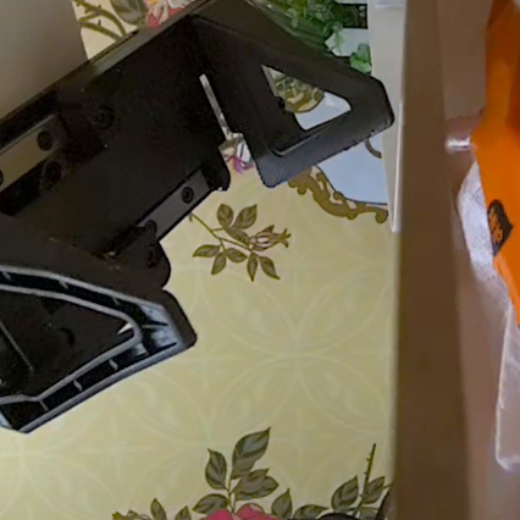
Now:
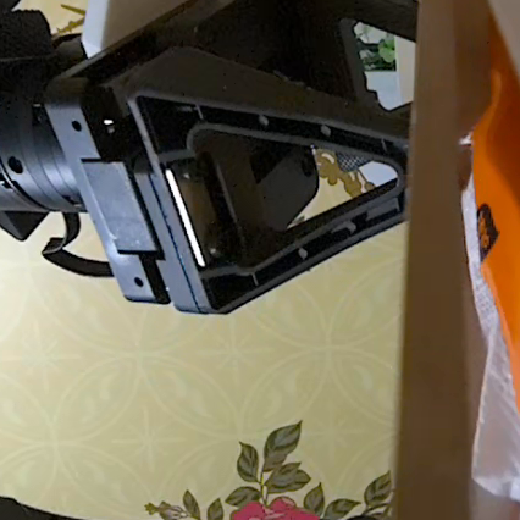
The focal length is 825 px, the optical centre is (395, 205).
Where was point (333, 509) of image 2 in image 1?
[302, 513]
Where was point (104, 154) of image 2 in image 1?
moved
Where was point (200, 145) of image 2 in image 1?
moved
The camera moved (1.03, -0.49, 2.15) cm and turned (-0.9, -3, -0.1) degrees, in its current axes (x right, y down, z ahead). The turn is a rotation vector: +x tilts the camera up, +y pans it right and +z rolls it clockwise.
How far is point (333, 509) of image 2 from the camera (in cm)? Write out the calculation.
In image 1: (302, 513)
Lens distortion: small, but non-square pixels can throw off triangulation
Estimated depth ≈ 85.2 cm
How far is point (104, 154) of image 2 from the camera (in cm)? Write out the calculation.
In image 1: it moved, so can't triangulate
Estimated depth ≈ 22.6 cm
